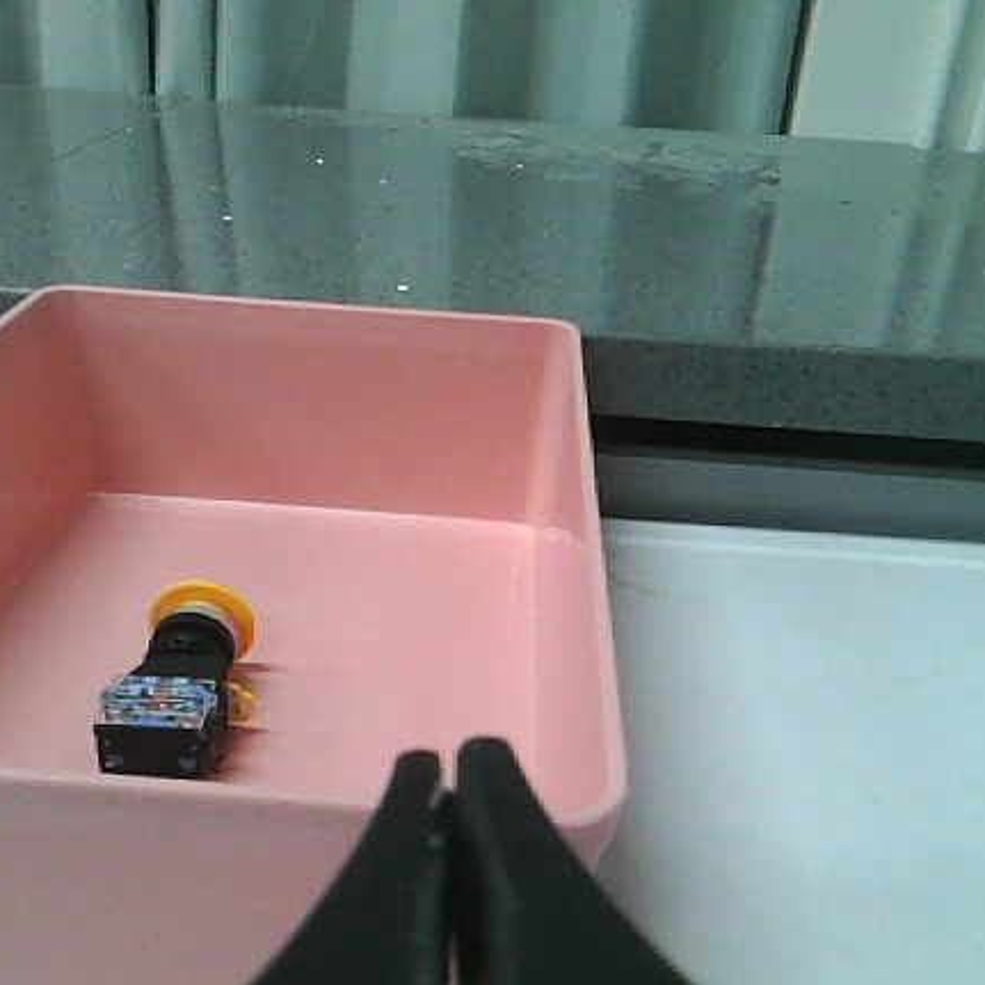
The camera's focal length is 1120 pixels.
Prompt: Tell me which way, left or right, the TCP should go for the button near <181, 673>.
Response: left

